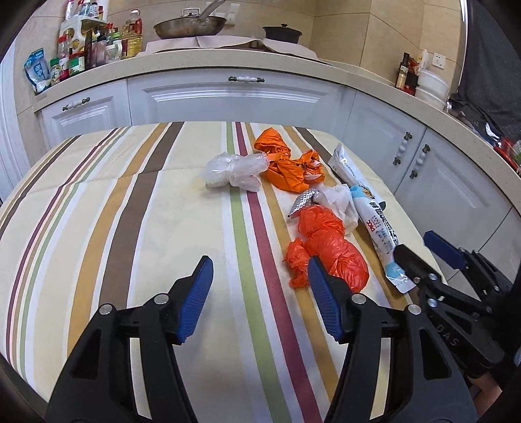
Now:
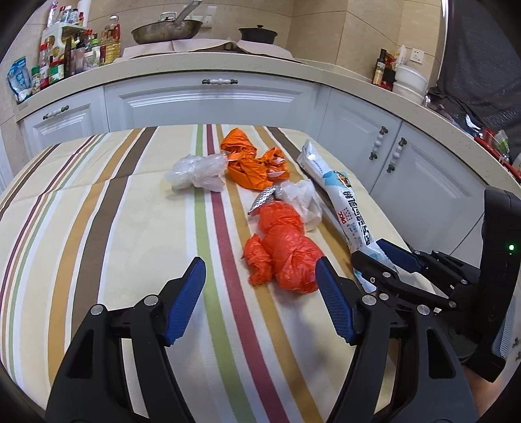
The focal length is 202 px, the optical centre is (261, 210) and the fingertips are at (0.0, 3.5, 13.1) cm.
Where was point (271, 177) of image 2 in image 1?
[308, 180]
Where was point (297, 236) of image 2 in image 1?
[342, 242]
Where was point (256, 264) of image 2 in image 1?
[299, 267]
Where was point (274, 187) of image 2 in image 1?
[312, 190]
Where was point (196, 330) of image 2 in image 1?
[235, 331]
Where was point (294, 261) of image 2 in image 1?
[339, 266]
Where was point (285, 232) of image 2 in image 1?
[331, 238]
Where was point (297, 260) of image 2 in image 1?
[343, 265]
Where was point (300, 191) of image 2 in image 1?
[338, 195]
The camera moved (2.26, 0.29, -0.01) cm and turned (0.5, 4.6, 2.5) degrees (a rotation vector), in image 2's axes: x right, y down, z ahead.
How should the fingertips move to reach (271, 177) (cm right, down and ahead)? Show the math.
Match in image 1: (308, 180)
Lens distortion: small
Corrected for the turn = (308, 180) rotated by (-0.5, -4.6, -2.5) degrees = (290, 181)
Disparity in x = 290 − 271 = 19 px
Pixels from centre = 290 − 261 = 29 px
Depth = (focal length × move right − pixels from centre × move ahead) / disparity = (202 × 2.26 − 29 × (-0.01)) / 19 = (456.52 − (-0.29)) / 19 = 456.81 / 19 = 24.0 cm
Right of the camera = (x − centre x) × depth / focal length = (271 − 261) × 24.0 / 202 = 1.2 cm
Down from the camera = (y − centre y) × depth / focal length = (177 − 210) × 24.0 / 202 = -3.9 cm
From the fingertips = (right, down, depth) − fingertips = (1.2, -3.9, 24.0) − (0.0, 3.5, 13.1) = (1.2, -7.4, 10.9) cm
Between the fingers? no
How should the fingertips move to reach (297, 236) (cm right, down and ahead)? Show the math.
Match in image 1: (342, 242)
Lens distortion: too large to triangulate
Estimated depth ≈ 14.1 cm
Right of the camera = (x − centre x) × depth / focal length = (297 − 261) × 14.1 / 202 = 2.5 cm
Down from the camera = (y − centre y) × depth / focal length = (236 − 210) × 14.1 / 202 = 1.8 cm
From the fingertips = (right, down, depth) − fingertips = (2.5, 1.8, 14.1) − (0.0, 3.5, 13.1) = (2.5, -1.7, 1.0) cm
Between the fingers? maybe
